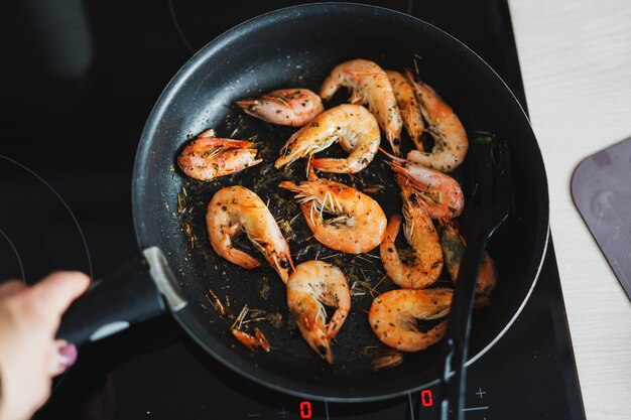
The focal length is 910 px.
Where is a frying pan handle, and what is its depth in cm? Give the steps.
Location: (122, 299)
Edge pixels: (56, 335), (171, 273)
Size in the image = √((171 − 56)² + (335 − 273)²) = 131 px
Actual size ≈ 7.9 cm
Depth = focal length × actual size / size in the image = 910 × 7.9 / 131 = 54.9 cm
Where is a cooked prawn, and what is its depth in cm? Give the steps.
Location: (332, 132)
Edge pixels: (276, 159), (378, 129)
Size in the image = √((378 − 276)² + (159 − 129)²) = 106 px
Actual size ≈ 7.6 cm
Depth = focal length × actual size / size in the image = 910 × 7.6 / 106 = 65.2 cm
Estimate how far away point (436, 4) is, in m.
0.684
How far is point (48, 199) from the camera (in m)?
0.622
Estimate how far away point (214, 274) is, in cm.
62.3
